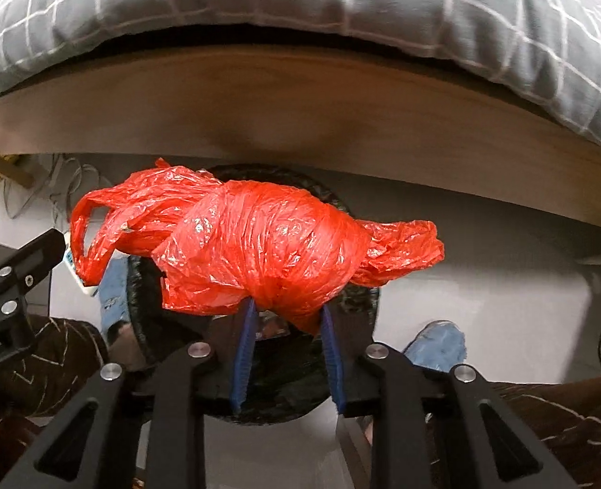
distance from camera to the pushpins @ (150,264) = no pushpins in view
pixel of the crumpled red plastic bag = (265,247)
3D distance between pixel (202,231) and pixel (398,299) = 49 cm
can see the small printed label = NO
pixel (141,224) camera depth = 11 cm
